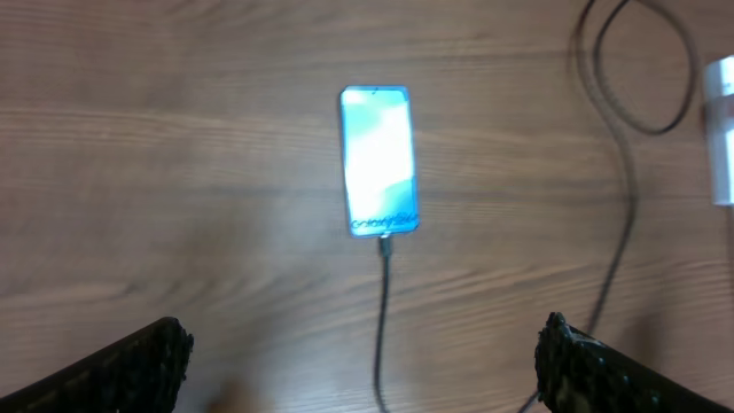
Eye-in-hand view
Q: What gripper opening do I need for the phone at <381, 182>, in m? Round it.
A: The width across the phone at <381, 182> works out to 0.08 m.
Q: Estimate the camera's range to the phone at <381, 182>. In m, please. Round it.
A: Measured from the camera, the phone at <381, 182> is 0.40 m away.
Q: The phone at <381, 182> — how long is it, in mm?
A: The longest side of the phone at <381, 182> is approximately 160 mm.
